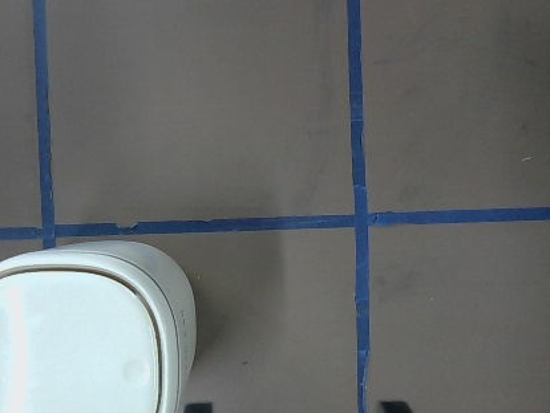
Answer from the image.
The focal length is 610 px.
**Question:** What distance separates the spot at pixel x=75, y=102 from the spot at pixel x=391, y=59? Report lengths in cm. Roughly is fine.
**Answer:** Just about 24 centimetres.

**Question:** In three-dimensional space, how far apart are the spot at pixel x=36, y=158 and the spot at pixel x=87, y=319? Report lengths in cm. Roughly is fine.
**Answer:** About 18 centimetres, straight-line.

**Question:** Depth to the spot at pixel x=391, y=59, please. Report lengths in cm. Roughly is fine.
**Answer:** I'd say 47 centimetres.

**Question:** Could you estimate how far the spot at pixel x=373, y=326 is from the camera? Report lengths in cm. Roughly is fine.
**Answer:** I'd estimate 48 centimetres.

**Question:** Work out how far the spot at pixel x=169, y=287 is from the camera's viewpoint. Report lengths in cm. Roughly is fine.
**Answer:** About 39 centimetres.

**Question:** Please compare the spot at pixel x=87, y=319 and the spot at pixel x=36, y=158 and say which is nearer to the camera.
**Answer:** That would be the spot at pixel x=87, y=319.

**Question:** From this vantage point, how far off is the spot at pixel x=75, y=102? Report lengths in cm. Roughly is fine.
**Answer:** I'd estimate 47 centimetres.

